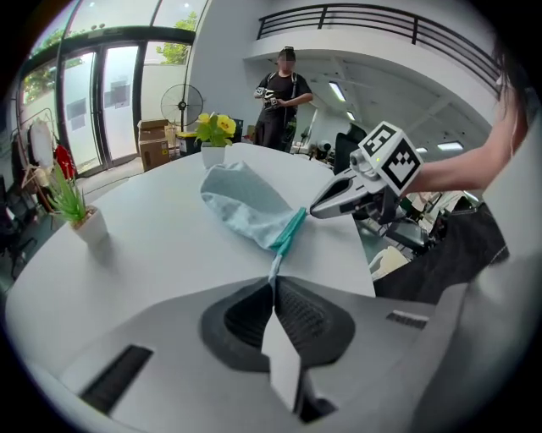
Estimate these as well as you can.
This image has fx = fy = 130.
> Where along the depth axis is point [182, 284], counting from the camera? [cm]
Looks like 11.6 cm.
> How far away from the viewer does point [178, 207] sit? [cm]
Depth: 20.3 cm.
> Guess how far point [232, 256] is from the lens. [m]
Estimated at 0.162 m.
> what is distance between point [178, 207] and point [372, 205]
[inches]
Around 13.1 in.
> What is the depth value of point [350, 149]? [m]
Roughly 1.106 m.
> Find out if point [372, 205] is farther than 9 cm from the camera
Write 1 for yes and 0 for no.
1
